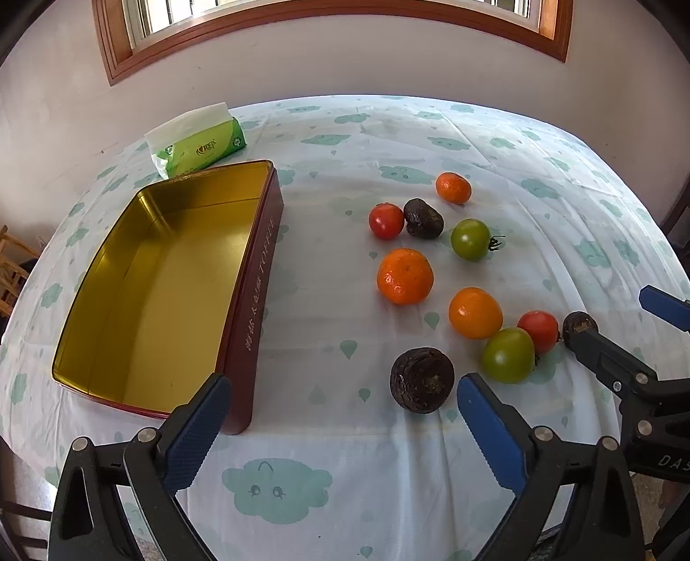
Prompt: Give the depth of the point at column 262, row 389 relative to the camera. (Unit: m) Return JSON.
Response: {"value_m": 0.167}

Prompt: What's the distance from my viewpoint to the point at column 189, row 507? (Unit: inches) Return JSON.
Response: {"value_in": 4.4}

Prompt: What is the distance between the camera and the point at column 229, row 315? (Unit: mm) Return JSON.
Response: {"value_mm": 142}

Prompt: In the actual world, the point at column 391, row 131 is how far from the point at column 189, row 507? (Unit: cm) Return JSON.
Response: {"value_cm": 50.7}

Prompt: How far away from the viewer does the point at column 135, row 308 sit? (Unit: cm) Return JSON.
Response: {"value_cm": 20.8}

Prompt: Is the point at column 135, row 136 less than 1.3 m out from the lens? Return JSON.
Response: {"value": true}

